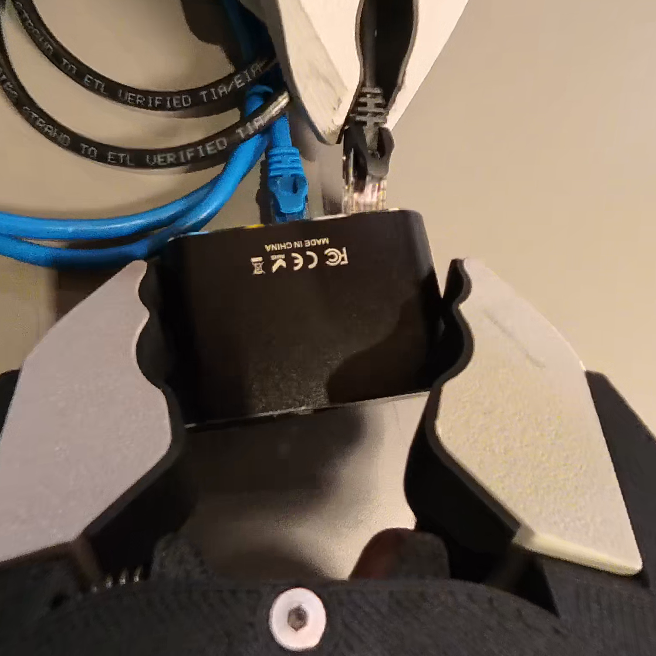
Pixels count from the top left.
the spot at <328, 374> further than 21 cm from cam
(yes/no)
Answer: no
Does the camera see the spot at <90, 131> from a shorter distance than the spot at <620, 425>? (yes/no)
Answer: no
The spot at <330, 279> further away than the spot at <357, 538>? (yes/no)
Answer: no
How far does the spot at <20, 6> lie from the point of view of this shot (cm)? Roughly is fine. Digits only.
Answer: 13
Depth of the spot at <239, 301> from the viewer (cm)? Roughly is fine. Digits only.
Answer: 12
Please estimate how far the spot at <20, 6> lies from the spot at <328, 374>. I need it in cm. Roughly is fine. Digits only.
Answer: 14
